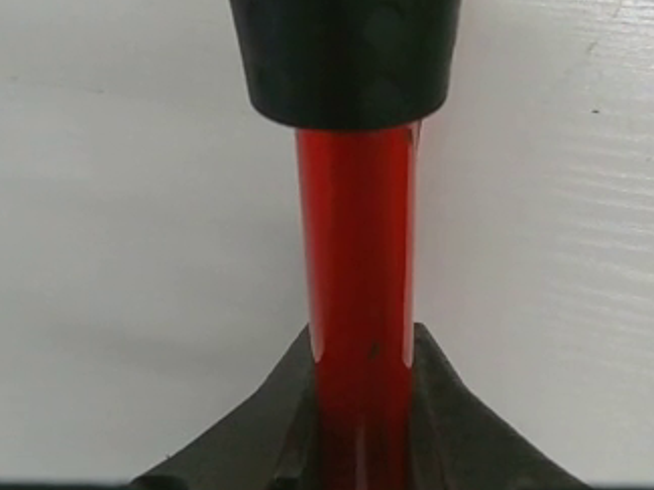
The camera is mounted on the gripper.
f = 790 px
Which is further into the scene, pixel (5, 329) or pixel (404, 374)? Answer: Pixel (5, 329)
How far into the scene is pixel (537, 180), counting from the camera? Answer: 22.4cm
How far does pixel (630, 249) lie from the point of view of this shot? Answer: 22.3cm
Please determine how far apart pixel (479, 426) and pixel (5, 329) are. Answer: 23.3cm
